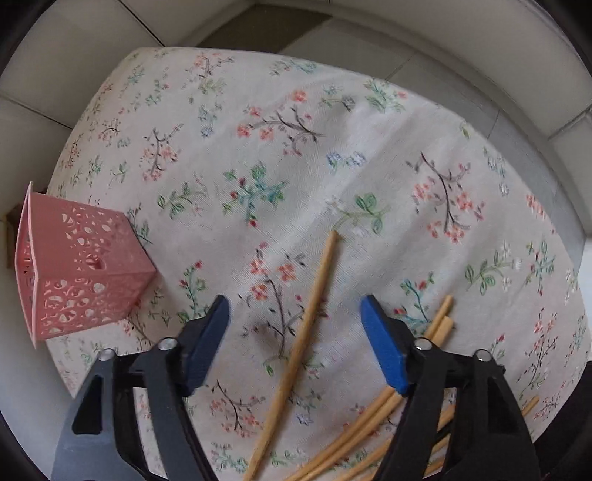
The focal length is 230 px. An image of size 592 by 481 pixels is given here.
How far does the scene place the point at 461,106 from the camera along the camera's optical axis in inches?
15.31

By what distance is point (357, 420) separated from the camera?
0.105 meters

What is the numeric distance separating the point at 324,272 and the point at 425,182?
0.248 ft

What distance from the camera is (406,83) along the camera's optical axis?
0.421 metres

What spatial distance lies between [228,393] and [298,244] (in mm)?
109

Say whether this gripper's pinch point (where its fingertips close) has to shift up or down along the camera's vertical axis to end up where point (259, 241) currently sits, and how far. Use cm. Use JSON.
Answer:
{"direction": "up", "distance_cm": 3.6}

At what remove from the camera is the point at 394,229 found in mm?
111

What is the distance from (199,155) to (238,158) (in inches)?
1.24

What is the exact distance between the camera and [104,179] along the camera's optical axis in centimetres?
15.9

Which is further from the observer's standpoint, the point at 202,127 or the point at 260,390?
the point at 202,127

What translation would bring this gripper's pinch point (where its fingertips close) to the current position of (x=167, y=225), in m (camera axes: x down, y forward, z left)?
(-0.047, 0.009, 0.088)

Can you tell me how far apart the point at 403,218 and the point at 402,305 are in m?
0.046

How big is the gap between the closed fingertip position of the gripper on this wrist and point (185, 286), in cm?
7.1

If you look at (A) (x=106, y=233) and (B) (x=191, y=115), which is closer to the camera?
(A) (x=106, y=233)

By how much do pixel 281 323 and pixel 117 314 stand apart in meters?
0.115

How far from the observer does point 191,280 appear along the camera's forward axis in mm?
133

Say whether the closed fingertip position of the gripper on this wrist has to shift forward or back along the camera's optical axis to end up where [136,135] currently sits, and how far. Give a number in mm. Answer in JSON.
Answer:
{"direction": "forward", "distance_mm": 24}

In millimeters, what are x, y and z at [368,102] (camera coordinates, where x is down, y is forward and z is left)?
(-90, 121, -46)

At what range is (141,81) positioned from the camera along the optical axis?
163 millimetres

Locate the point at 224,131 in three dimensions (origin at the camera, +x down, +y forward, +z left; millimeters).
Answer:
(-75, 136, 49)

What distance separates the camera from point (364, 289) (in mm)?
112

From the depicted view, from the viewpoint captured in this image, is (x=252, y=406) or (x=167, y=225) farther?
(x=167, y=225)

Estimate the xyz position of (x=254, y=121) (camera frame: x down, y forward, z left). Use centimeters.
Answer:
(-7.9, 13.3, 2.7)

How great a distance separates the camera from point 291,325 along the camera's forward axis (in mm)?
119

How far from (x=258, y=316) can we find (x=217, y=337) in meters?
0.031
